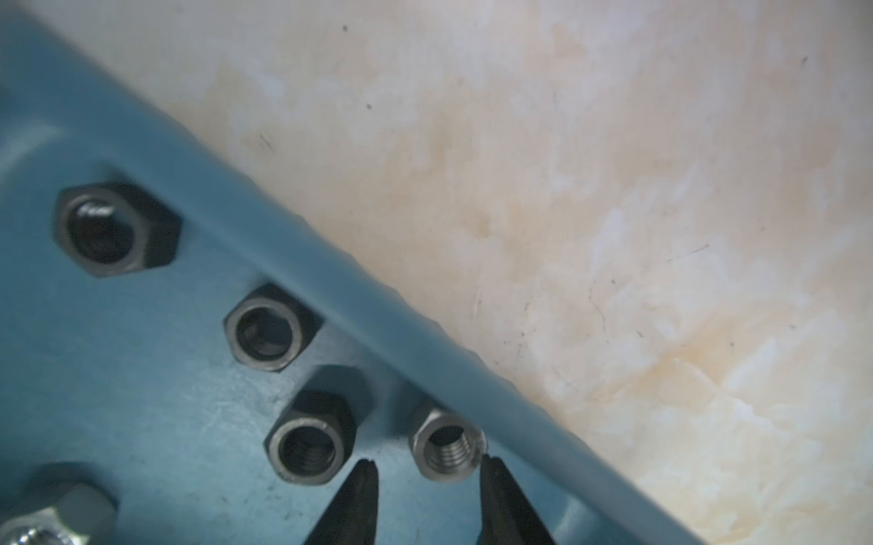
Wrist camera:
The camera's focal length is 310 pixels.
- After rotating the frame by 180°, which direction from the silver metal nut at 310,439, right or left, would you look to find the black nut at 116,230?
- right
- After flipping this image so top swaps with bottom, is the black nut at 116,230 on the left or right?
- left
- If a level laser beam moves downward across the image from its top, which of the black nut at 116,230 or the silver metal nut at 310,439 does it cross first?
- the black nut
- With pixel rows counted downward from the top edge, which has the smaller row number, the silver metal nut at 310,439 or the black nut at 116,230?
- the black nut
